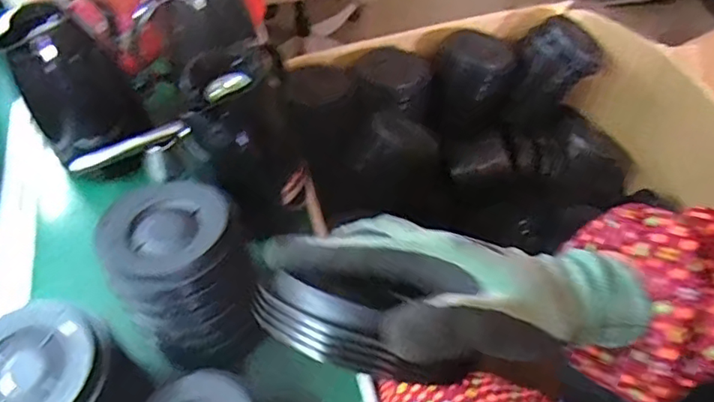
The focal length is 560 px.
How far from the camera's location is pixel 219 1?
2.197 ft

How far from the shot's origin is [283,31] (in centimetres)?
188.6

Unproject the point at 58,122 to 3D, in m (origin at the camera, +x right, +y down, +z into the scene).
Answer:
(-0.354, -0.093, 0.662)

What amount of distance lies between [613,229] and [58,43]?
0.589 m

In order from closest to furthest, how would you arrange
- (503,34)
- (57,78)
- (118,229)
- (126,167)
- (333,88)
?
(118,229)
(57,78)
(126,167)
(333,88)
(503,34)

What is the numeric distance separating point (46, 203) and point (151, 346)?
0.283m

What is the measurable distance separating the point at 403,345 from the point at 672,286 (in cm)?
14.5

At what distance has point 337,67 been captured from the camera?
0.912 meters

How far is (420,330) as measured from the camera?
23.9cm

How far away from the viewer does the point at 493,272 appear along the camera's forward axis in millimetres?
286

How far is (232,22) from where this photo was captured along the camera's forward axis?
68.8cm

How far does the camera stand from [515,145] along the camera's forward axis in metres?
0.947

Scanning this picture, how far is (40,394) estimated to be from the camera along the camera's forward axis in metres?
0.432

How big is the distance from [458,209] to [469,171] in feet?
0.217

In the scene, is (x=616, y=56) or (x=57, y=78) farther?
(x=616, y=56)

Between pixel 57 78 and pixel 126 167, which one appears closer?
pixel 57 78

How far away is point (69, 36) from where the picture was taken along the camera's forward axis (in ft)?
2.032

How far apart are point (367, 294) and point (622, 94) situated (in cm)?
80.8

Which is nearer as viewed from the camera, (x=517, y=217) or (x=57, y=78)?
(x=57, y=78)

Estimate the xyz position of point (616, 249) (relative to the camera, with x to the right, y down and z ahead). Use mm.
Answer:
(148, 28, 320)

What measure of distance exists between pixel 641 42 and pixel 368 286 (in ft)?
2.659

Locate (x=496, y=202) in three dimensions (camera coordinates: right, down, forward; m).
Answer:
(0.230, 0.002, 0.925)

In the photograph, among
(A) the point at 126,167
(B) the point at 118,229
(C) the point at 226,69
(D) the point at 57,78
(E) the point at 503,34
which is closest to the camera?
(B) the point at 118,229
